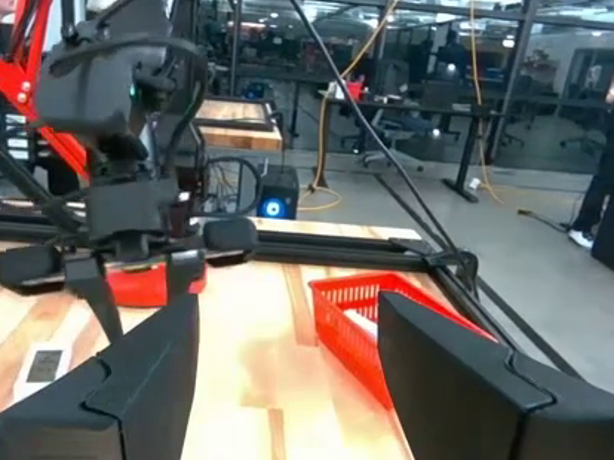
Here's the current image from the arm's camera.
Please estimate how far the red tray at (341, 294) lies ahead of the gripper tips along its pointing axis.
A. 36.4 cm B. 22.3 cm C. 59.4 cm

A

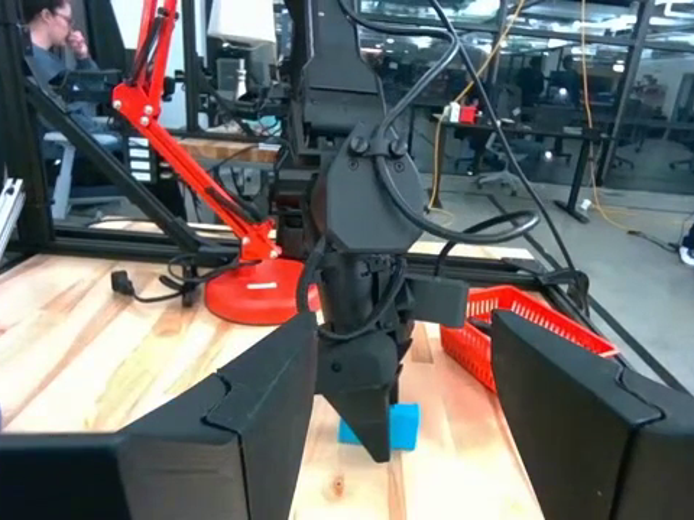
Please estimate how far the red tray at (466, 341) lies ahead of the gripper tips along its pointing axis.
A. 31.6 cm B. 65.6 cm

A

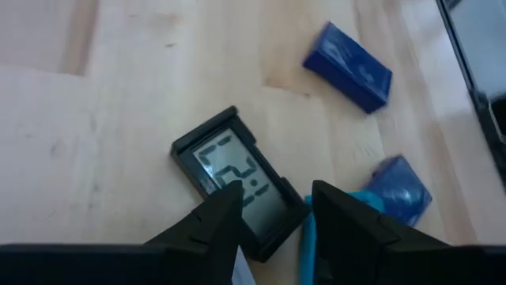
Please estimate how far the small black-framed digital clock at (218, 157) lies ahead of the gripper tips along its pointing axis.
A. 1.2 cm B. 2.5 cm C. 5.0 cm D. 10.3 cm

A

